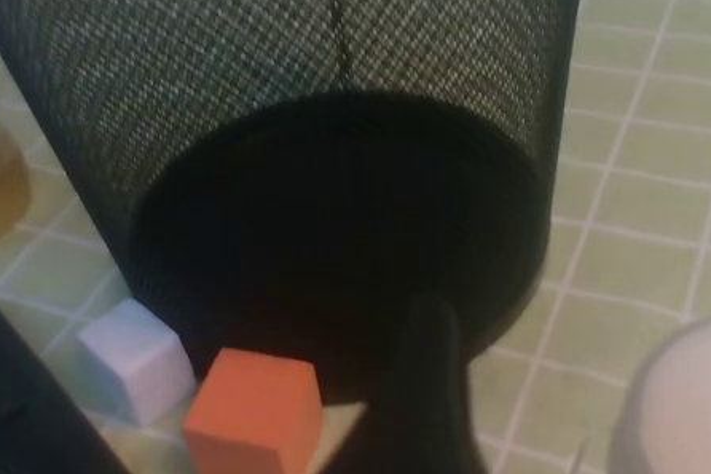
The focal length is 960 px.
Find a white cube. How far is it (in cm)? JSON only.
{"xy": [133, 351], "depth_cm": 36.2}
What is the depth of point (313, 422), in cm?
35.4
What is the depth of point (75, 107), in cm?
31.7
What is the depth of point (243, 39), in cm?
29.2
